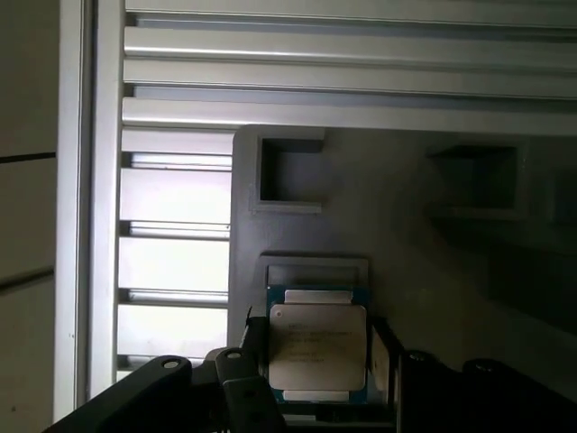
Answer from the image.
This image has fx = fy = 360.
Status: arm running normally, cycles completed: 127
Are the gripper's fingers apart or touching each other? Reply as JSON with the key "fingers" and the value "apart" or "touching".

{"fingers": "apart"}

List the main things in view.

a CPU, a grey holder plate, slatted metal profiles, black gripper parts

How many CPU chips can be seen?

one

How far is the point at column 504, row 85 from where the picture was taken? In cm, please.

20.1 centimetres

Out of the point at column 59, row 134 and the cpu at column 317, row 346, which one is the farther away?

the point at column 59, row 134

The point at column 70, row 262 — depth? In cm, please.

20.5 centimetres

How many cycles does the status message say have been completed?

127 cycles

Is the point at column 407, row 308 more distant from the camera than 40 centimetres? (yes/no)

no

